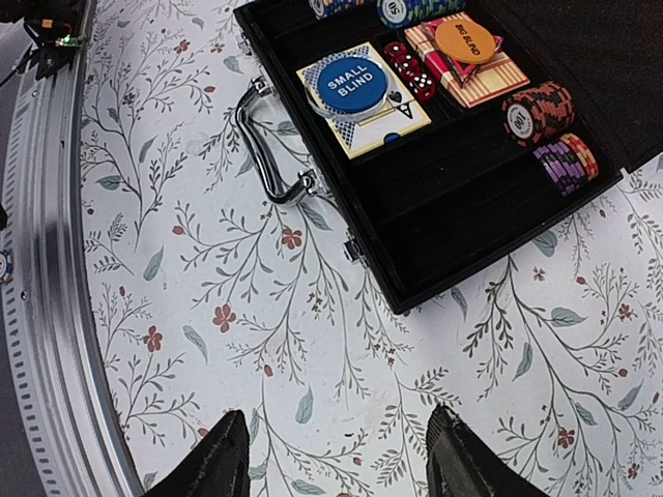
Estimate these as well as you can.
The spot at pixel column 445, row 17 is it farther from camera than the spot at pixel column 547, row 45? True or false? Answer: True.
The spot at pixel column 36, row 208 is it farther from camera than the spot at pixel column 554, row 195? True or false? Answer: True.
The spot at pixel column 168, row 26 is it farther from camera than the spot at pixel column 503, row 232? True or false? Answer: True.
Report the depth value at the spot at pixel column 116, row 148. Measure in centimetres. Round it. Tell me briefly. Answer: About 28 cm.
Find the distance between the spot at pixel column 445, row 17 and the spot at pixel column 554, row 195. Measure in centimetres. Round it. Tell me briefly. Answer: My estimate is 18 cm.
